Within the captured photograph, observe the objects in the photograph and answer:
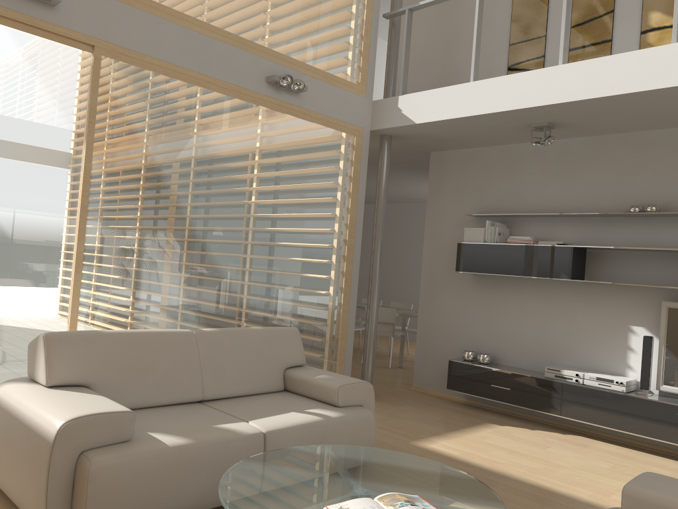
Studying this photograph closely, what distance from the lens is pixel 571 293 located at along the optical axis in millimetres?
5464

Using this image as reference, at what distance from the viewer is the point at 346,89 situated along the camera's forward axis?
5.64 meters

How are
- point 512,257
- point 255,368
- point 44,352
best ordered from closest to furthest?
1. point 44,352
2. point 255,368
3. point 512,257

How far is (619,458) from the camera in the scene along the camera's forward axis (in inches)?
179

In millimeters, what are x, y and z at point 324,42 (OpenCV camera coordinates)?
(-137, -1948, 5408)

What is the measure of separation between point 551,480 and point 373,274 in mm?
2670

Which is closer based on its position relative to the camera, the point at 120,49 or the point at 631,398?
the point at 120,49

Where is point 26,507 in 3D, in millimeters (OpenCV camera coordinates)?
(-1394, 1128, 2622)

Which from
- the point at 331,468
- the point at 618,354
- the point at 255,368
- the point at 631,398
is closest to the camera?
the point at 331,468

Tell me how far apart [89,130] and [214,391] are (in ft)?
6.30

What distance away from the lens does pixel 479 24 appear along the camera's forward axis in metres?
5.19

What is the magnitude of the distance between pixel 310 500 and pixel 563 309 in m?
3.90

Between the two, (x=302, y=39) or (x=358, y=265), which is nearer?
(x=302, y=39)

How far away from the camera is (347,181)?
5706 mm

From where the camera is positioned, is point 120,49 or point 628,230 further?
point 628,230

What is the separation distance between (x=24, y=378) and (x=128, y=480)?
1029mm

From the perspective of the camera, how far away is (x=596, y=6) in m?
5.49

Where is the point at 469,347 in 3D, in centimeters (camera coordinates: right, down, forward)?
(138, 98, 618)

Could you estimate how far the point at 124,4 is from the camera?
160 inches

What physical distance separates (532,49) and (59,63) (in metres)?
4.38

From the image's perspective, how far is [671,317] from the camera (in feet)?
15.7

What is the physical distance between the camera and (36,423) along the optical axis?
263cm

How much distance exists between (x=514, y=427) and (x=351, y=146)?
3.01 m
